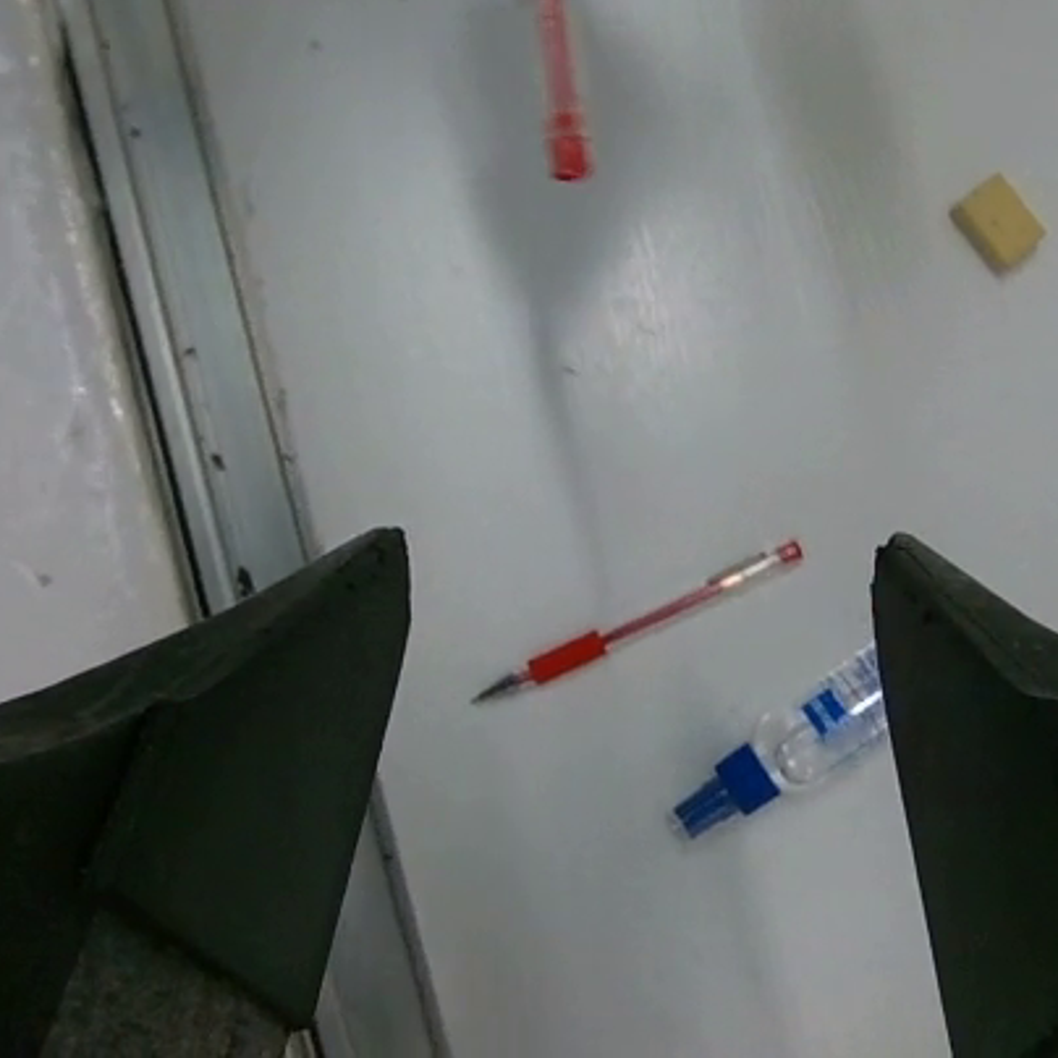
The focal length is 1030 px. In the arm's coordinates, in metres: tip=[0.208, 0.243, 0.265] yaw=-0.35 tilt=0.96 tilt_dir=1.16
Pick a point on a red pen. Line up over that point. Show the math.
Red pen: at (593, 645)
Going straight down, the gripper lands at: (606, 524)
Gap right in the image ≈ -0.005 m
Gap up in the image ≈ -0.045 m
Image right, in the arm's axes = (cos(yaw), sin(yaw)) = (cos(-0.35), sin(-0.35)) = (0.939, -0.343)
Image up, in the arm's axes = (-sin(yaw), cos(yaw)) = (0.343, 0.939)
Move = gap right × image right + gap up × image up = -0.005 × (0.939, -0.343) + (-0.045) × (0.343, 0.939) = (-0.020, -0.041) m
Goal = tip + move = (0.208, 0.243) + (-0.020, -0.041) = (0.188, 0.202) m
Length of the move = √((-0.020)² + (-0.041)²) = 0.046 m
Lined up before moving (within 0.02 m)? 0.046 ≥ 0.02, so no
